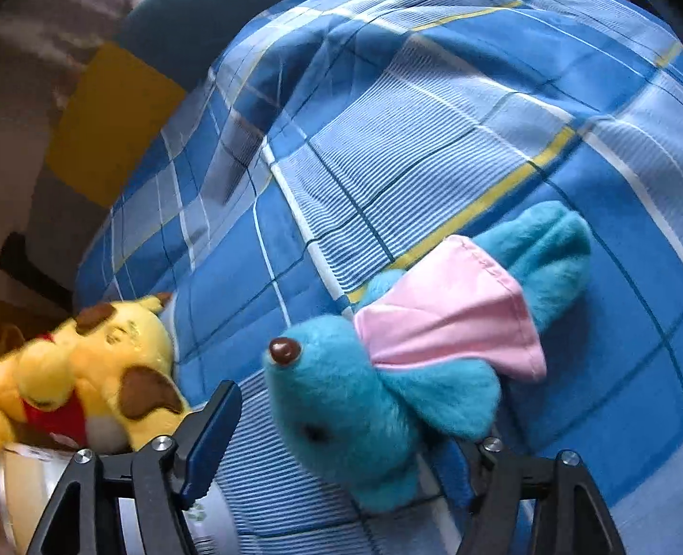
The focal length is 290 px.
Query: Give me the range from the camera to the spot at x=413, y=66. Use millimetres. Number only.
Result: 185
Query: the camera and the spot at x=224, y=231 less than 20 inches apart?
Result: Yep.
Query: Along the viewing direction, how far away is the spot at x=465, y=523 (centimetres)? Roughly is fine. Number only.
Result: 9
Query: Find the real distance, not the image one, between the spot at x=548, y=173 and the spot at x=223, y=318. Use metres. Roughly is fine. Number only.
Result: 0.24
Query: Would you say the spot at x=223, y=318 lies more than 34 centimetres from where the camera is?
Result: Nope.
